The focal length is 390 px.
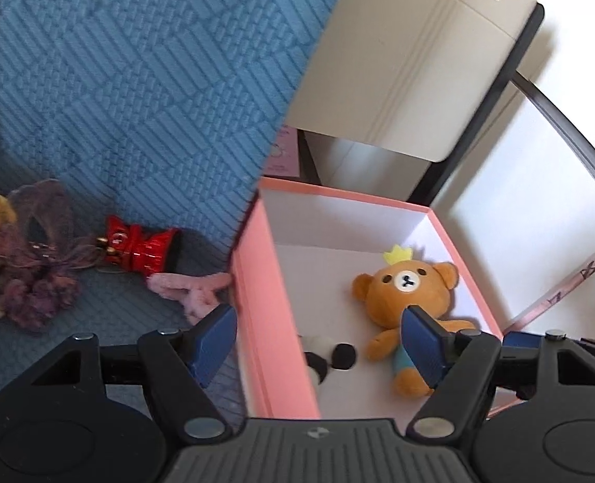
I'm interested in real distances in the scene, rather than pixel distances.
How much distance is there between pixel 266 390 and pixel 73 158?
0.326 metres

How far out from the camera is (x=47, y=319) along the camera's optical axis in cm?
34.5

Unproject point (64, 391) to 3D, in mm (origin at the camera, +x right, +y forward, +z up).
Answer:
(-49, 67, -31)

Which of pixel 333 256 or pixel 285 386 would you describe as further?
pixel 333 256

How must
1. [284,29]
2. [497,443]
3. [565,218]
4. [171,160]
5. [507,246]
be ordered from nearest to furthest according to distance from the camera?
[497,443] → [284,29] → [171,160] → [565,218] → [507,246]

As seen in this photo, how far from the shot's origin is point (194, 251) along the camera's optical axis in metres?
0.482

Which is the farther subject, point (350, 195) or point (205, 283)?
point (350, 195)

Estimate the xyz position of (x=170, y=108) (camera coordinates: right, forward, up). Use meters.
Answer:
(-0.128, 0.362, 0.132)

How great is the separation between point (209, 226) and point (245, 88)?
17.3cm

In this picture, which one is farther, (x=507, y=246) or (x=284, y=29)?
(x=507, y=246)

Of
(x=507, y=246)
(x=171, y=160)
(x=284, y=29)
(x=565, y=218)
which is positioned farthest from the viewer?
(x=507, y=246)

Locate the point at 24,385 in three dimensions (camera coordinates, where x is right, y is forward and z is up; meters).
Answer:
(-0.061, 0.067, -0.032)

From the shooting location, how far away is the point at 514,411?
6.1 cm

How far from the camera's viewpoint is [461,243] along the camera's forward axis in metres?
0.670

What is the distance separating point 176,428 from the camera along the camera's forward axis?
0.209 ft

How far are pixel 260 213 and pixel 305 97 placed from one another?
5.89 inches

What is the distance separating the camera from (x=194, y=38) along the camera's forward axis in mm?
320

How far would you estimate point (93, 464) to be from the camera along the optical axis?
0.050 meters

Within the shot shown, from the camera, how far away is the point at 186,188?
16.80 inches

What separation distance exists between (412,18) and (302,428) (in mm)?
472

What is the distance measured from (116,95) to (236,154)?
142 millimetres

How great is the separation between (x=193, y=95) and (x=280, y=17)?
0.113m

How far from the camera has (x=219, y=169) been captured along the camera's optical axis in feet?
1.357
